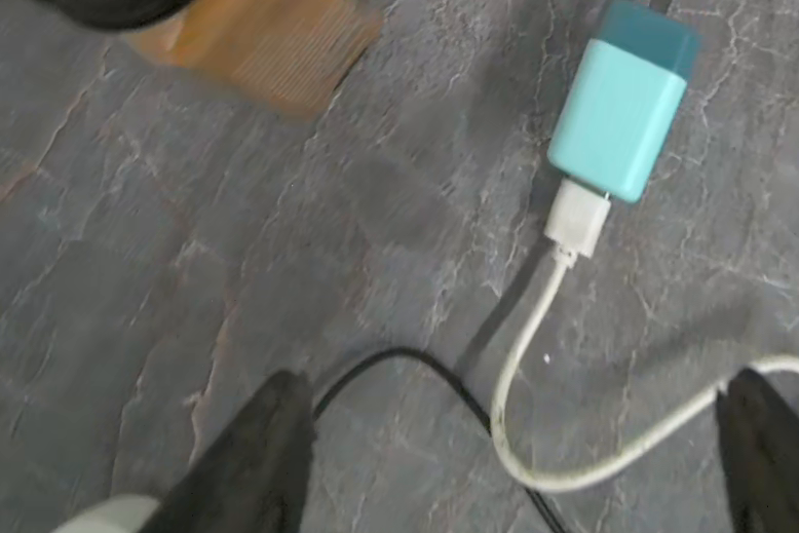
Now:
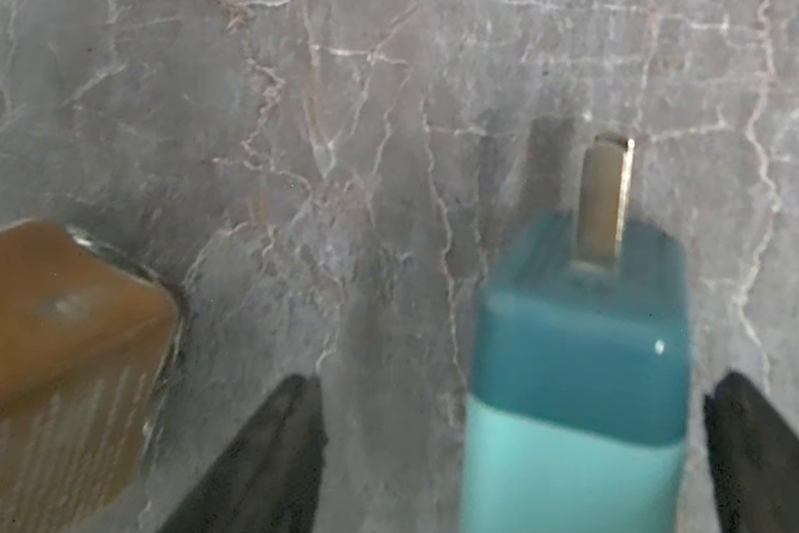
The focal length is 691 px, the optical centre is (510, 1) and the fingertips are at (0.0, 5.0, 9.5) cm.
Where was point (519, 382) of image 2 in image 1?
[617, 36]
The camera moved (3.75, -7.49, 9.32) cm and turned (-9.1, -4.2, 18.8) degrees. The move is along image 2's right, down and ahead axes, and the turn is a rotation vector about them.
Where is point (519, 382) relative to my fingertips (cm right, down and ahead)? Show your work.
Match in image 1: (617, 36)
Lens distortion: small
Without the rotation = (617, 36) rotated by (9.1, 4.2, -18.8) degrees = (658, -118)
Disparity in y = -118 - 382 = -500 px
Pixels from centre = -118 - 1 = -119 px
Depth = (focal length × move down - pixels from centre × move ahead) / disparity = (691 × (-7.49) - (-119) × 9.32) / (-500) = (-5175.59 - (-1109.08)) / (-500) = -4066.51 / (-500) = 8.1 cm
Right of the camera ≈ 0.1 cm
Down from the camera ≈ 4.2 cm
From the fingertips = (right, down, depth) - fingertips = (0.1, 4.2, 8.1) - (0.0, 5.0, 9.5) = (0.1, -0.8, -1.4) cm
Between the fingers? maybe
